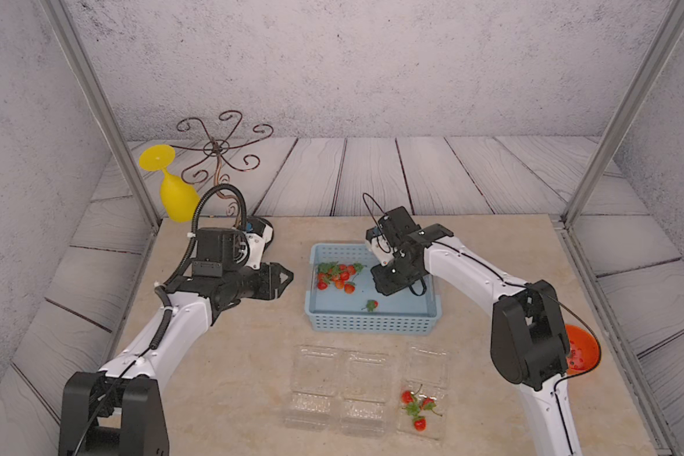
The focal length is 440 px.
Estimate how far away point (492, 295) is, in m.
0.62
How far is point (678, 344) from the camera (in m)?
0.89
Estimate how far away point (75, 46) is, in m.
0.88
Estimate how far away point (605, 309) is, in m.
1.09
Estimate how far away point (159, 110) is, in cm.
102.4
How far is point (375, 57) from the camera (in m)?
0.94
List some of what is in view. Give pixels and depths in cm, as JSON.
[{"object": "bronze wire glass rack", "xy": [218, 149], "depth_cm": 93.9}]
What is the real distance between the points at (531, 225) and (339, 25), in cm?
74.9
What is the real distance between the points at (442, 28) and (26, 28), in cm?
76.9
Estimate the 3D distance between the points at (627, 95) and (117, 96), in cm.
114.2
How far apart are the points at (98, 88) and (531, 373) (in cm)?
100.8
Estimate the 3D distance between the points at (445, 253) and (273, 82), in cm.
55.7
